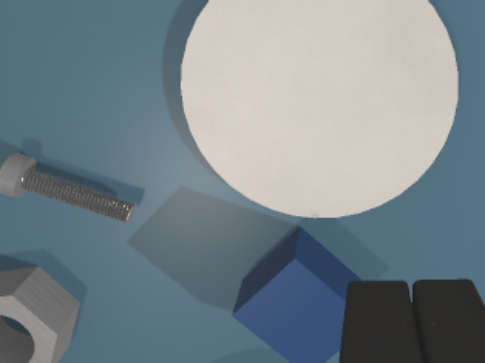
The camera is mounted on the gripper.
What depth does the camera see the coaster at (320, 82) at?
205 mm

What lateral offset separates the coaster from the gripper's fingertips?
18 mm to the left

Would the block at (297, 301) remain out ahead of the end effector after it moves 200 mm forward?
nope

How far should you strafe to line up with the block at (297, 301)?
26 mm to the left

Would the gripper still be short of the bolt after advancing 200 mm in the direction it points?
nope

Which way is the nut from the gripper, left or right?
left

Should the end effector go left or right so it's aligned with the bolt?
left

